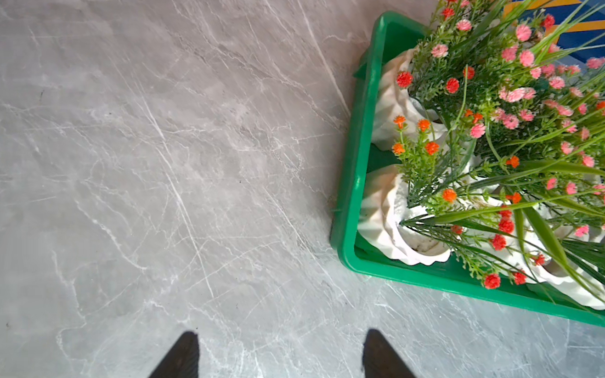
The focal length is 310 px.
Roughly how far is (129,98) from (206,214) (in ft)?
0.42

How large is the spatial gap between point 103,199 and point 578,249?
440 mm

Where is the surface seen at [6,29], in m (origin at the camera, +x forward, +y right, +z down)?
(0.255, -0.266, -0.134)

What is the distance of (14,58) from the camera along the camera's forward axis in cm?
25.5

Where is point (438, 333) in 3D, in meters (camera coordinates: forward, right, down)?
(0.371, 0.153, 0.153)

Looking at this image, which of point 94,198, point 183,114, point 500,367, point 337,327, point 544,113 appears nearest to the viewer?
point 544,113

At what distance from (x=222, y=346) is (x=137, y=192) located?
15.6 cm

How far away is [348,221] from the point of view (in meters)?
0.28

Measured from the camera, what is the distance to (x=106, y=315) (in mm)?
263

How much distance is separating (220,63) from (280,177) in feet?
0.42

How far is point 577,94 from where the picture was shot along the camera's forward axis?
0.805ft

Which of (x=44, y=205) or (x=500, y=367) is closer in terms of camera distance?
(x=44, y=205)

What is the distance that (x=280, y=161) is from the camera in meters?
0.33

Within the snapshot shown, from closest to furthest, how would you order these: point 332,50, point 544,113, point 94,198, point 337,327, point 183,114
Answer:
point 544,113 → point 94,198 → point 183,114 → point 337,327 → point 332,50

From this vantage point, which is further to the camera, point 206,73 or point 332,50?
point 332,50

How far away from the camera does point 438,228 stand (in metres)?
0.25

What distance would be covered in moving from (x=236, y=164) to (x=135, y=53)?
0.14 meters

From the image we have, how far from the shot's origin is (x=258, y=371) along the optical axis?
0.988 ft

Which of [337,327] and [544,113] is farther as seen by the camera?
[337,327]

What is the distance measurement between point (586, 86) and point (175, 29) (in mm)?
365

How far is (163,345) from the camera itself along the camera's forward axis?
27.6cm

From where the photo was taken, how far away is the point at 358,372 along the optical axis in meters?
0.33

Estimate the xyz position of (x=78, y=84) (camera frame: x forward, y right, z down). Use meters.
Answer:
(0.270, -0.208, -0.091)
